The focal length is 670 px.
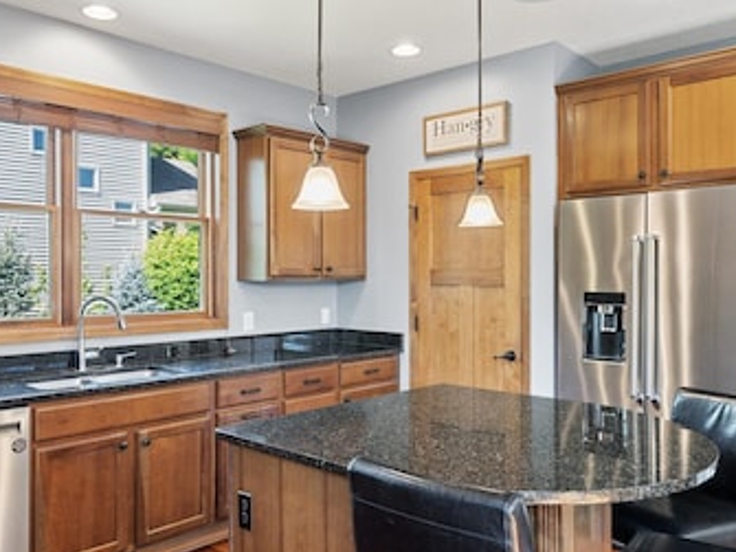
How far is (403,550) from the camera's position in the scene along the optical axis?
4.63 ft

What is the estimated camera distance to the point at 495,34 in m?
3.74

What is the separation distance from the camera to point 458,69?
14.2ft

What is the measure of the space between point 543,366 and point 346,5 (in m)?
2.26

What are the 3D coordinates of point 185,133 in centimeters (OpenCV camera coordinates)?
(-113, -88, 410)

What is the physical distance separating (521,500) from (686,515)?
118 cm

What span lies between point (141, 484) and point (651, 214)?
113 inches

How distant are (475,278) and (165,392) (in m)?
2.03

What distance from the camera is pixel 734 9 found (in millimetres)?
3499

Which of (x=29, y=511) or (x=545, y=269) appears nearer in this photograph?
(x=29, y=511)

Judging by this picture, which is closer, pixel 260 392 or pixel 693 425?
pixel 693 425

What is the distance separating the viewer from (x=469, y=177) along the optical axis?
4.30m

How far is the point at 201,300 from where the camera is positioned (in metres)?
4.25

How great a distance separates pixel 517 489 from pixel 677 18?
3055mm

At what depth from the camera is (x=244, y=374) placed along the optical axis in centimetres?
367

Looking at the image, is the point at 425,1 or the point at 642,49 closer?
the point at 425,1

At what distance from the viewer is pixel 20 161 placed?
11.2 feet

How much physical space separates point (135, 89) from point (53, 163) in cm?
64

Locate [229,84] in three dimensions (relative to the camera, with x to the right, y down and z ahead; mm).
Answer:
(-903, -1237, 4305)

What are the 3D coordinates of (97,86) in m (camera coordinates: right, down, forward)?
(-1.48, -1.03, 3.59)

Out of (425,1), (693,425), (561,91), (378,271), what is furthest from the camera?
(378,271)

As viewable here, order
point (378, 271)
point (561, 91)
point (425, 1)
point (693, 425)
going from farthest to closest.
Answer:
point (378, 271)
point (561, 91)
point (425, 1)
point (693, 425)

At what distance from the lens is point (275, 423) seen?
2198mm
